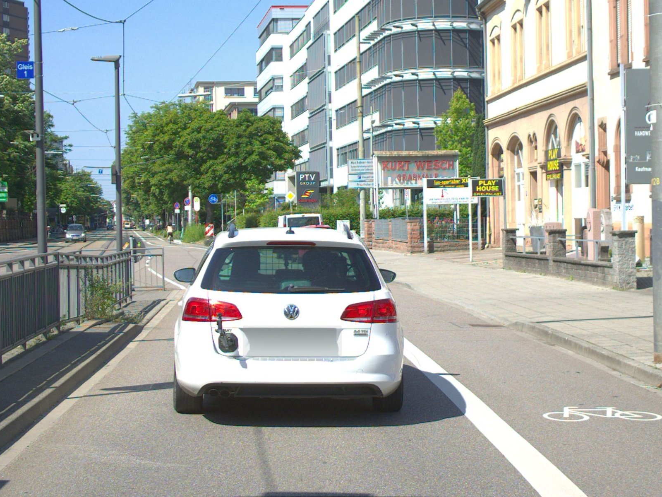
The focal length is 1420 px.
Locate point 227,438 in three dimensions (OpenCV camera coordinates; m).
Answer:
(-0.71, 1.29, 9.73)

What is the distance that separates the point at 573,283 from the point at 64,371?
16921 mm

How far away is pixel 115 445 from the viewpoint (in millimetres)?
9396

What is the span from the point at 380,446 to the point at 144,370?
5.05m

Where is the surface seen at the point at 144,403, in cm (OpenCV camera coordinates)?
(-150, 124, 1139)

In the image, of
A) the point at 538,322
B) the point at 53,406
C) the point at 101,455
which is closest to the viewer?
the point at 101,455

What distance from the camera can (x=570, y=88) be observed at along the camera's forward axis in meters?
42.7

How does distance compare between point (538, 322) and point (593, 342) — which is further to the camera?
point (538, 322)

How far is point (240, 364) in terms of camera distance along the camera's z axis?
9.60 meters

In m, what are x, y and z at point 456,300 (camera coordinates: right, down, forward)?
(2.30, 0.95, 25.96)

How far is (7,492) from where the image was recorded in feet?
25.4

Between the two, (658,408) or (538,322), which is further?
(538,322)

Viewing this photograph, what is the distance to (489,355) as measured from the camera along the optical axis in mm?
15648

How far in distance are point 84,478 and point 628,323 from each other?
1120 centimetres

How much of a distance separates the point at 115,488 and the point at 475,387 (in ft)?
16.9

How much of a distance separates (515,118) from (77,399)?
41.6m

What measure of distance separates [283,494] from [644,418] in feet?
13.1

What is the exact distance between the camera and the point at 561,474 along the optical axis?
8.36 meters

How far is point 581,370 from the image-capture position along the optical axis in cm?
1408

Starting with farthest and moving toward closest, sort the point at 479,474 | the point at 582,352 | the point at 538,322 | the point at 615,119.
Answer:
the point at 615,119
the point at 538,322
the point at 582,352
the point at 479,474

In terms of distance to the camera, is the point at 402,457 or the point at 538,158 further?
the point at 538,158

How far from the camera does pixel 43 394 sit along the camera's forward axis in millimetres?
11095

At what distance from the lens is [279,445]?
936 centimetres
